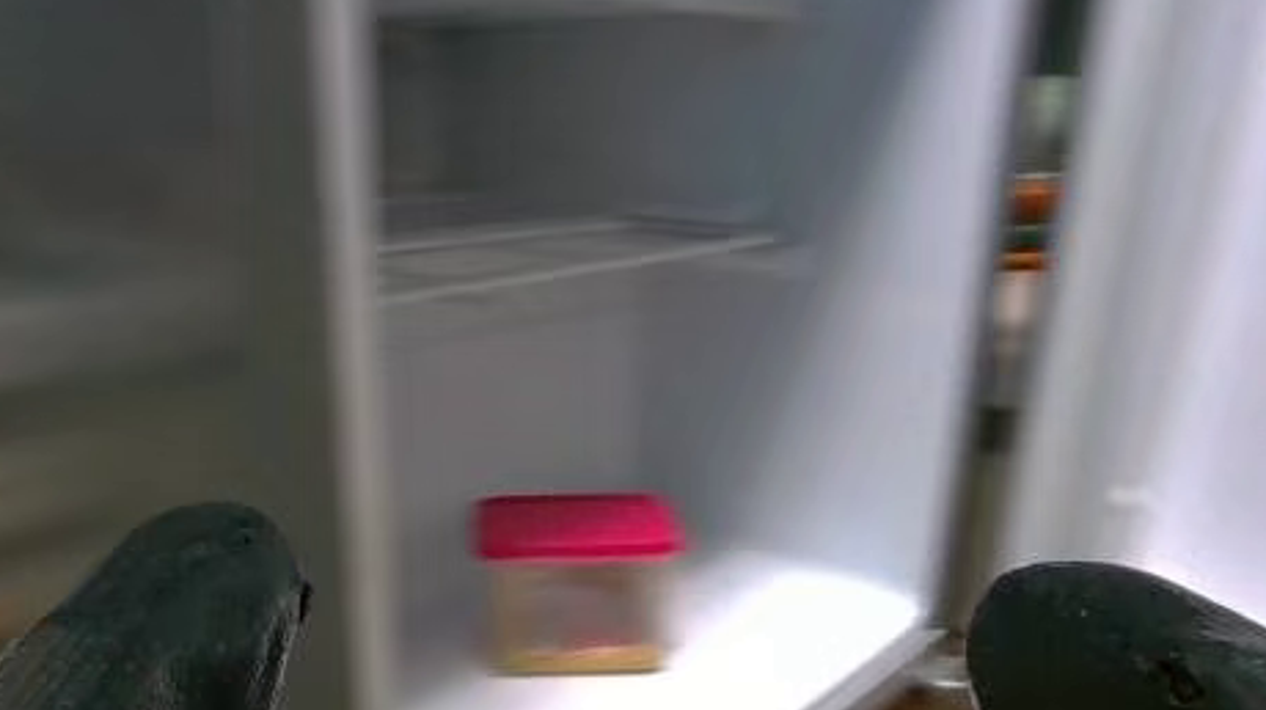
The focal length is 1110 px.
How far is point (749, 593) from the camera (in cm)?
54.8
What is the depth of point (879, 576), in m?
0.542
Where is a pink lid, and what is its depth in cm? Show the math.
Position in the image: (579, 524)
Opposite edges: (474, 526), (678, 526)
Size in pixels = 678 − 474 = 204 px
Real size ≈ 8.7 cm
Distance from the camera = focal length × real size ÷ size in pixels = 1110 × 8.7 ÷ 204 = 47.3 cm
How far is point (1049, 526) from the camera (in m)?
0.489
